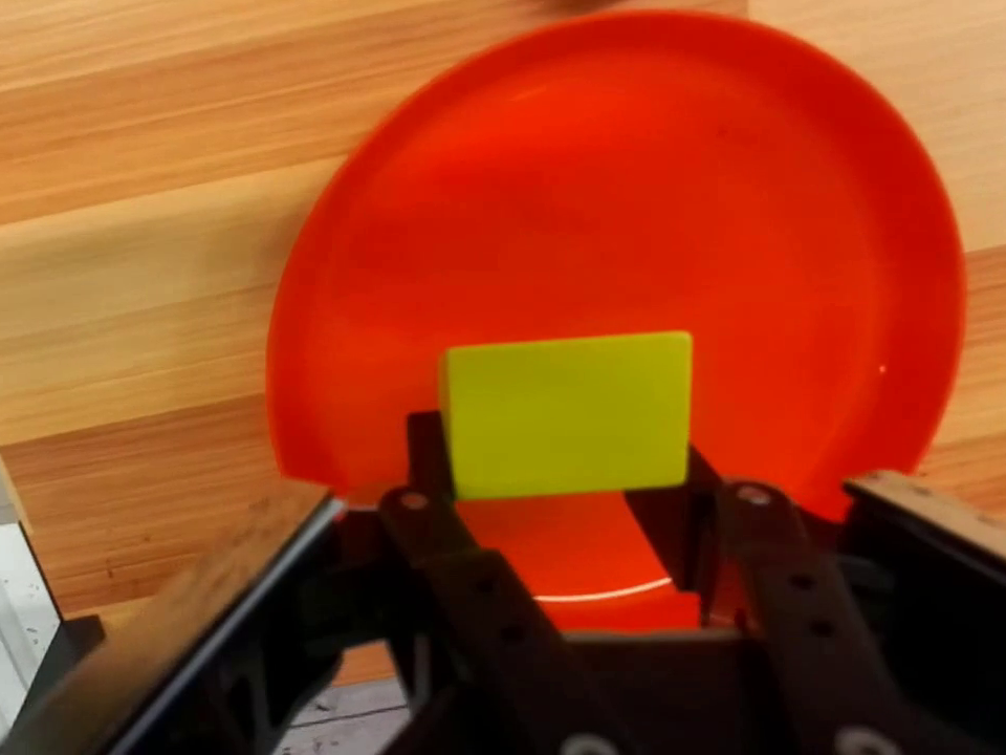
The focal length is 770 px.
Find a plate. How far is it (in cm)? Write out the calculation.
Position in the image: (794, 233)
Edge pixels: (296, 241), (963, 276)
Apparent span = √((963 − 296)² + (276 − 241)²) = 668 px
Physical span ≈ 17.2 cm
Depth = focal length × physical span ÷ apparent span = 770 × 17.2 ÷ 668 = 19.8 cm
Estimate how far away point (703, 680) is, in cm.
9.0
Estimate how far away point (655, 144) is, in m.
0.200
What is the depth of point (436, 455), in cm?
14.3
